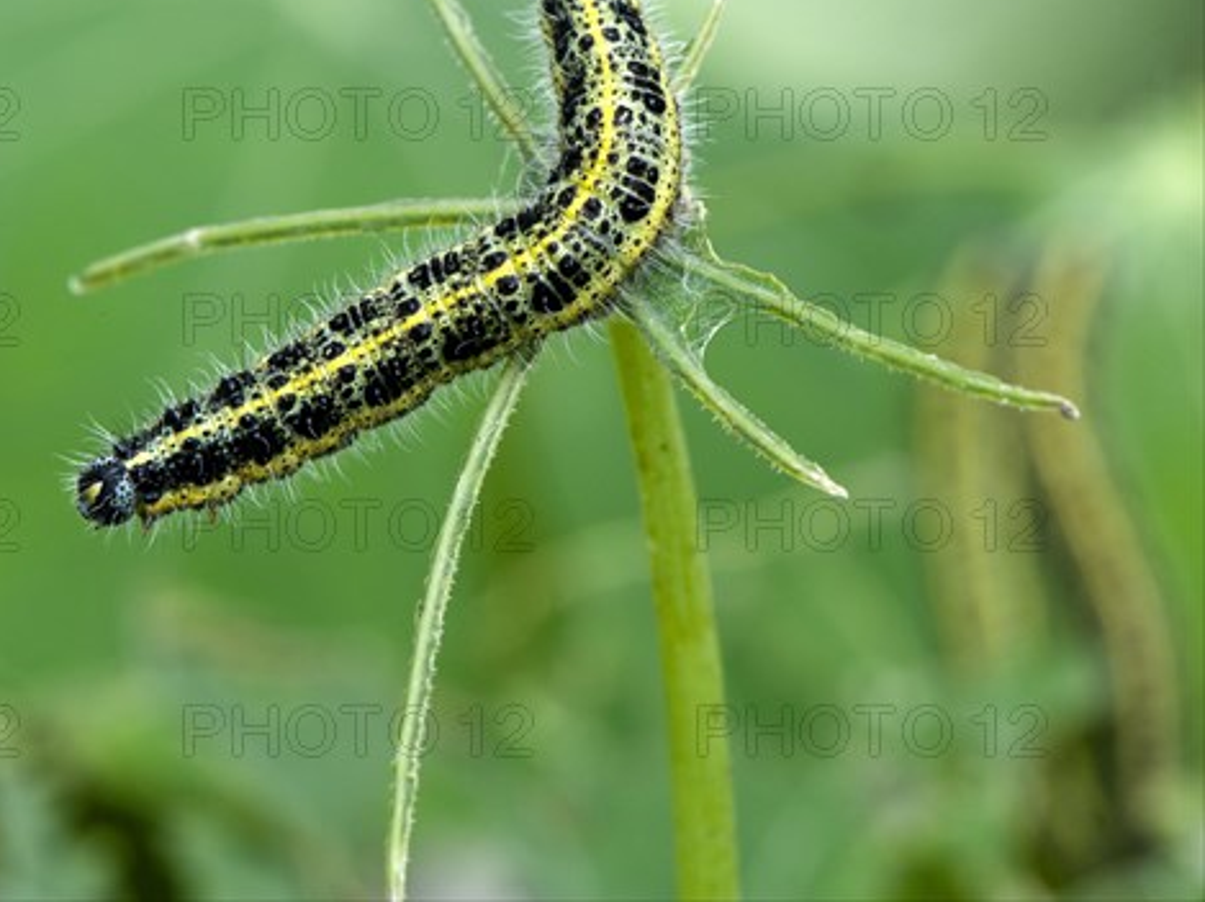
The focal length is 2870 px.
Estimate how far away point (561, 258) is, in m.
0.142
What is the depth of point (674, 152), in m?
0.145
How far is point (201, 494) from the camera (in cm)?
14.9
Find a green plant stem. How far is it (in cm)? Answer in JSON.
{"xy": [286, 235], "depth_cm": 12.8}
